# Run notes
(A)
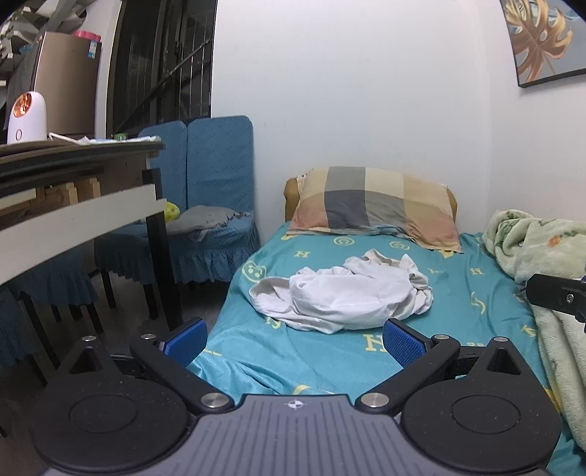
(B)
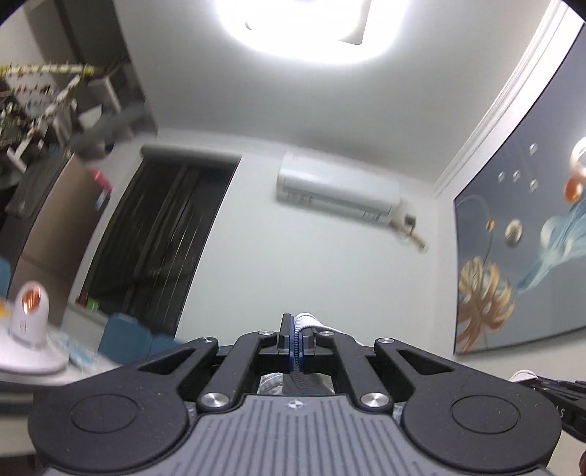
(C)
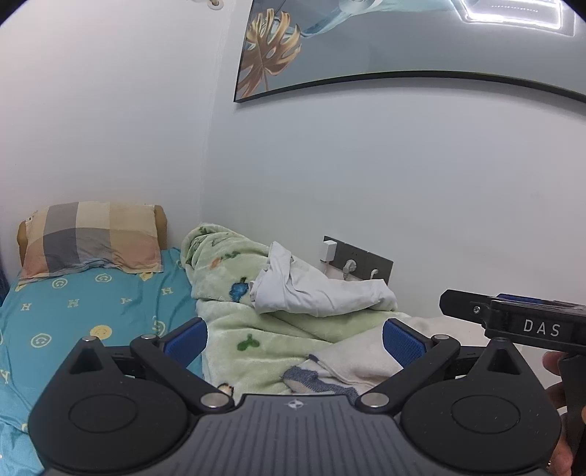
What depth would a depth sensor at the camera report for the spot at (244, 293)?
approx. 0.617 meters

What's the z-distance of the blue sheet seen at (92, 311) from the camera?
approx. 0.703 meters

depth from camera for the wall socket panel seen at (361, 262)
approx. 0.824 meters

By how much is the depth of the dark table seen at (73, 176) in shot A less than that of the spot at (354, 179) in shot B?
1.352 meters

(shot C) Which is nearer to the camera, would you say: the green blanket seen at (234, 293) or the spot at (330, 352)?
the spot at (330, 352)

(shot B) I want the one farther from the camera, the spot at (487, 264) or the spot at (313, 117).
the spot at (313, 117)

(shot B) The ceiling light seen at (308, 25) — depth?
approx. 1.078 meters

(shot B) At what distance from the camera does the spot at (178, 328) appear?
approx. 1.553 meters

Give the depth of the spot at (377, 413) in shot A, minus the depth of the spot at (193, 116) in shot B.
-1.879 meters

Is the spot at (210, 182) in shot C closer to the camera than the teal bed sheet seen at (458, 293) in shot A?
no

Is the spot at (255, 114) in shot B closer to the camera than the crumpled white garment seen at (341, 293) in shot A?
no

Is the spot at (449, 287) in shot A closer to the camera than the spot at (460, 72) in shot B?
yes

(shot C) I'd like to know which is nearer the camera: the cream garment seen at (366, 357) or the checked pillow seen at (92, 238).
the cream garment

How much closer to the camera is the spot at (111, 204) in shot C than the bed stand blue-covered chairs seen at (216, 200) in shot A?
0.269 meters

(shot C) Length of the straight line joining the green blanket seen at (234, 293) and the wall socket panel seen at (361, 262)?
approx. 0.400 meters

